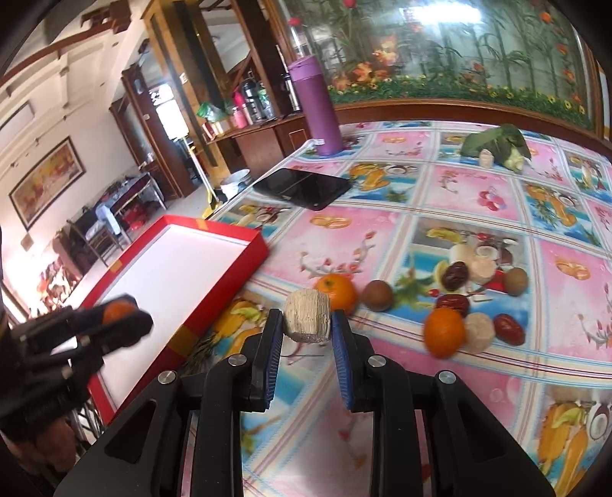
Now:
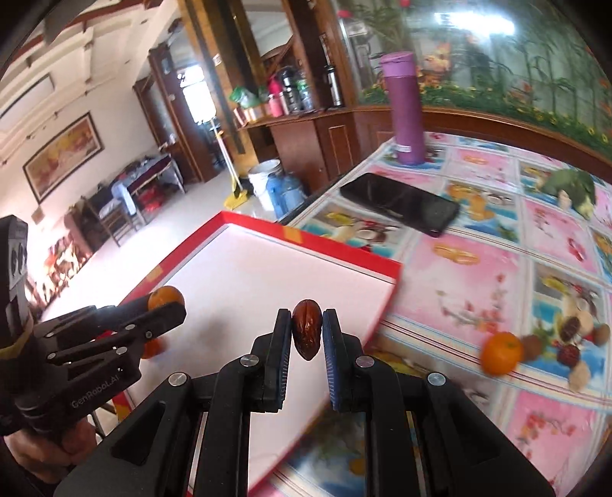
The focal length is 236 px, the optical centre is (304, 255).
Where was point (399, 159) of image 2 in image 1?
[318, 152]
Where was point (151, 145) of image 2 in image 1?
[131, 165]
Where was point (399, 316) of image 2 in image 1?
[263, 273]
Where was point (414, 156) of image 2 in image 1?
[330, 147]
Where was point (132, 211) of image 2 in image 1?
[117, 231]
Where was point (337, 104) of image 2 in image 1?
[297, 109]
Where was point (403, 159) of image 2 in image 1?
[321, 152]
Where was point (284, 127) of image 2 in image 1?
[248, 137]
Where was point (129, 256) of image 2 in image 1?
hidden
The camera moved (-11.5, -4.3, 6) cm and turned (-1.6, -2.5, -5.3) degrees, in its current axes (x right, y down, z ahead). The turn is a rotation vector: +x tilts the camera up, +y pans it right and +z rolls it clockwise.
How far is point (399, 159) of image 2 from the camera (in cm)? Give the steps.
Same point in image 1: (318, 152)
Lens distortion: too large to triangulate
Estimated depth ≈ 40.7 cm
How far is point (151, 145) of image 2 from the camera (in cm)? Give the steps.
Same point in image 1: (131, 165)
Lens distortion: too large to triangulate
Estimated depth ≈ 366.4 cm
